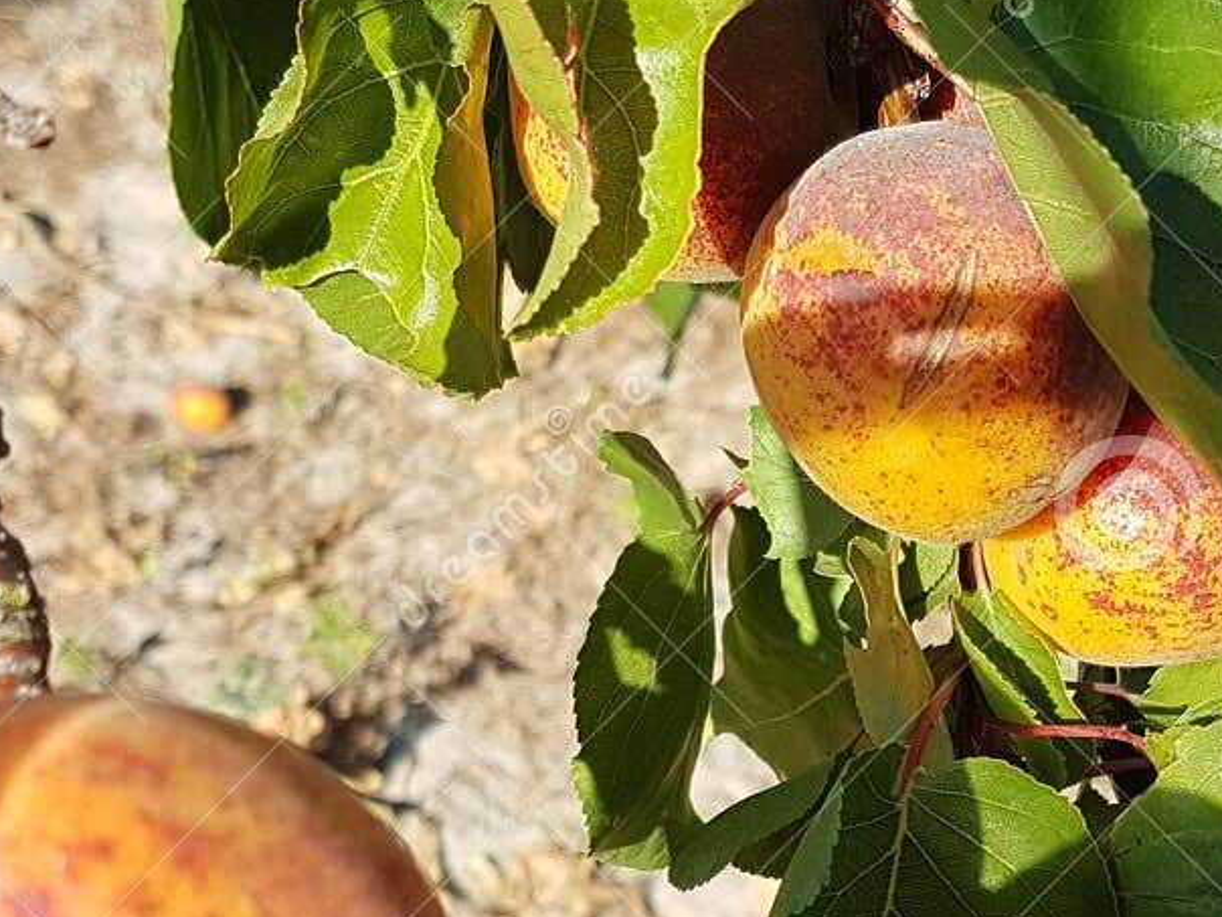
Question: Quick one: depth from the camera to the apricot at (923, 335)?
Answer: It's roughly 380 mm from the lens.

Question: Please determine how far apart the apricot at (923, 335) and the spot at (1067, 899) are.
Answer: Looks like 79 mm.

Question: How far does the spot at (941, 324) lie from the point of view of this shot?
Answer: Close to 380 mm.

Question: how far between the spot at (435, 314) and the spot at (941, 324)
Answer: The distance is about 76 mm.

